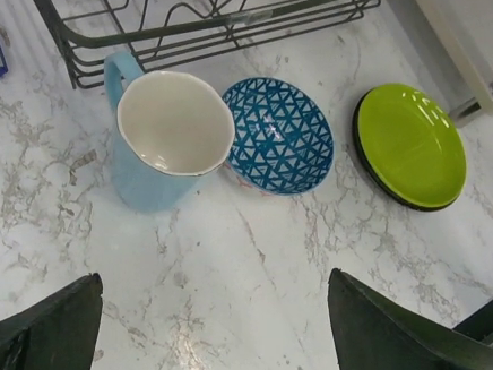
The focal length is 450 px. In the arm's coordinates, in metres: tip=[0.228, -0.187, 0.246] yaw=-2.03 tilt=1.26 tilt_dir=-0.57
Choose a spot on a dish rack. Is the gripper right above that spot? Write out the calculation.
Dish rack: pixel (175, 9)
Spot straight below the gripper: (121, 350)
Offset right in the image ≈ 0.028 m
Offset up in the image ≈ 0.352 m
Image right, in the arm's axes = (cos(yaw), sin(yaw)) = (cos(-2.03), sin(-2.03)) = (-0.443, -0.896)
Image up, in the arm's axes = (-sin(yaw), cos(yaw)) = (0.896, -0.443)
Move = offset right * image right + offset up * image up = 0.028 * (-0.443, -0.896) + 0.352 * (0.896, -0.443) = (0.303, -0.181) m
Target = tip + move = (0.228, -0.187) + (0.303, -0.181) = (0.531, -0.368) m
Length of the move = sqrt(0.303^2 + (-0.181)^2) = 0.353 m
Lined up (within 0.02 m)? 0.353 >= 0.02, so no
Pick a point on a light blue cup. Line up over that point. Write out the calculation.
Light blue cup: pixel (175, 128)
Spot straight below the gripper: (121, 350)
Offset right in the image ≈ 0.018 m
Offset up in the image ≈ 0.160 m
Image right, in the arm's axes = (cos(yaw), sin(yaw)) = (cos(-2.03), sin(-2.03)) = (-0.443, -0.896)
Image up, in the arm's axes = (-sin(yaw), cos(yaw)) = (0.896, -0.443)
Move = offset right * image right + offset up * image up = 0.018 * (-0.443, -0.896) + 0.160 * (0.896, -0.443) = (0.135, -0.087) m
Target = tip + move = (0.228, -0.187) + (0.135, -0.087) = (0.363, -0.274) m
Length of the move = sqrt(0.135^2 + (-0.087)^2) = 0.161 m
Already lined up (within 0.02 m)? 0.161 >= 0.02, so no
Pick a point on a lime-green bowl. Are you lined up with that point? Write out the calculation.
Lime-green bowl: pixel (412, 147)
Spot straight below the gripper: (121, 350)
Offset right in the image ≈ 0.315 m
Offset up in the image ≈ 0.237 m
Image right, in the arm's axes = (cos(yaw), sin(yaw)) = (cos(-2.03), sin(-2.03)) = (-0.443, -0.896)
Image up, in the arm's axes = (-sin(yaw), cos(yaw)) = (0.896, -0.443)
Move = offset right * image right + offset up * image up = 0.315 * (-0.443, -0.896) + 0.237 * (0.896, -0.443) = (0.073, -0.387) m
Target = tip + move = (0.228, -0.187) + (0.073, -0.387) = (0.301, -0.574) m
Length of the move = sqrt(0.073^2 + (-0.387)^2) = 0.394 m
Lined up (within 0.02 m)? 0.394 >= 0.02, so no
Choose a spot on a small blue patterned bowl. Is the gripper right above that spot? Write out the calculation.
Small blue patterned bowl: pixel (282, 153)
Spot straight below the gripper: (121, 350)
Offset right in the image ≈ 0.142 m
Offset up in the image ≈ 0.195 m
Image right, in the arm's axes = (cos(yaw), sin(yaw)) = (cos(-2.03), sin(-2.03)) = (-0.443, -0.896)
Image up, in the arm's axes = (-sin(yaw), cos(yaw)) = (0.896, -0.443)
Move = offset right * image right + offset up * image up = 0.142 * (-0.443, -0.896) + 0.195 * (0.896, -0.443) = (0.112, -0.214) m
Target = tip + move = (0.228, -0.187) + (0.112, -0.214) = (0.340, -0.401) m
Length of the move = sqrt(0.112^2 + (-0.214)^2) = 0.242 m
Lined up (within 0.02 m)? 0.242 >= 0.02, so no
